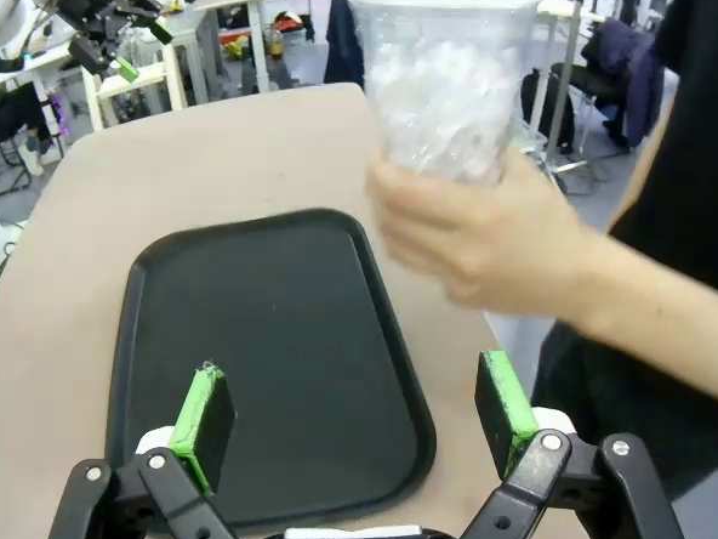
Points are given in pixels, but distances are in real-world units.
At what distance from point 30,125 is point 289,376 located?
104.20 inches

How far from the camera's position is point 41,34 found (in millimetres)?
2028

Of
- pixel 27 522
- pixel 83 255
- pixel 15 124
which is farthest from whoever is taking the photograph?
pixel 15 124

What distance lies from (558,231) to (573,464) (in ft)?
0.489

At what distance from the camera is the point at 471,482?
0.954 ft

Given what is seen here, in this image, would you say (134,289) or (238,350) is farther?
(134,289)

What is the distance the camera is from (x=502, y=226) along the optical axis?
0.205 metres

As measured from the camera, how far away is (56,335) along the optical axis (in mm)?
401

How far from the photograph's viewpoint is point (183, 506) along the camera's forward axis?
7.3cm

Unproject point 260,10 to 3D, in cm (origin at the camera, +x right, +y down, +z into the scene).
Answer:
(-49.9, -130.3, 191.4)

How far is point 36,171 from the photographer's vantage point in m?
2.189

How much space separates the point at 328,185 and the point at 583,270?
40.4 cm

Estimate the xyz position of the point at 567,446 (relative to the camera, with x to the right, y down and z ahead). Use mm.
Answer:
(46, 39, 85)

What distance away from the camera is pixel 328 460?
30.6cm

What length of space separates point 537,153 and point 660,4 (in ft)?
16.741

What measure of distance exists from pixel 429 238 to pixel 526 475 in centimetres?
15.1

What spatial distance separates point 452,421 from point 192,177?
0.490 meters

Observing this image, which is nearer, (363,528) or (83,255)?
(363,528)

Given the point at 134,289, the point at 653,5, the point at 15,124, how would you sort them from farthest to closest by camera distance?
the point at 653,5 > the point at 15,124 > the point at 134,289

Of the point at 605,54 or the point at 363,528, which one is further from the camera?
the point at 605,54

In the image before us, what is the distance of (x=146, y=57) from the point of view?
1.803 metres

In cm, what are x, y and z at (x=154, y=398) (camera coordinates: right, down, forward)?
(-17.9, 11.2, 34.6)

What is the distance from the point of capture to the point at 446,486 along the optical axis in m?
0.290
